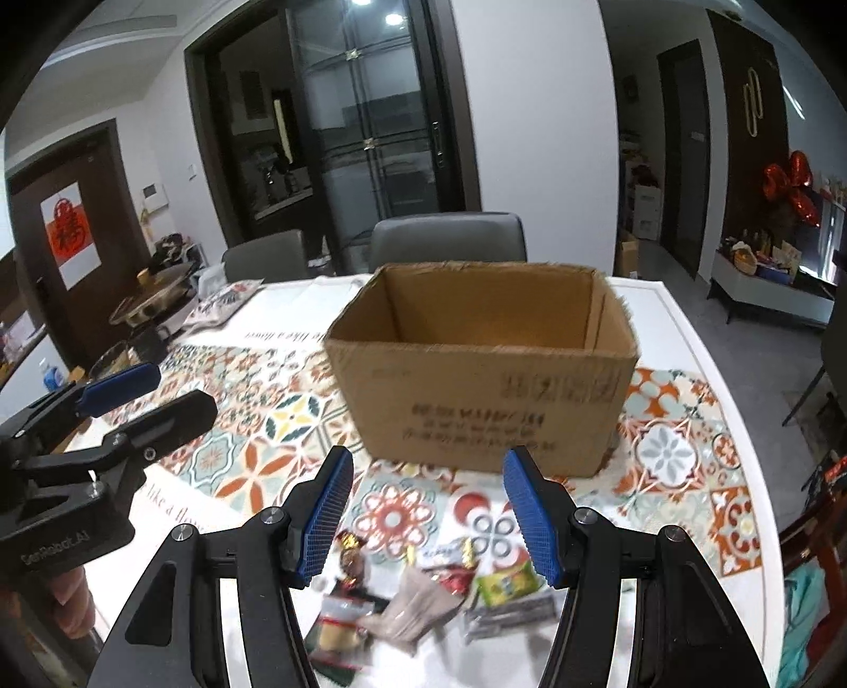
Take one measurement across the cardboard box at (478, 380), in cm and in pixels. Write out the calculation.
Real size ~ 20.6 cm
Edge pixels: (472, 470), (486, 263)
Apparent size = sqrt((486 - 472)**2 + (470 - 263)**2) = 207 px
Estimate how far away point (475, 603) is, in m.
0.20
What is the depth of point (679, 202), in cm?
214.9
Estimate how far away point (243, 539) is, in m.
0.06
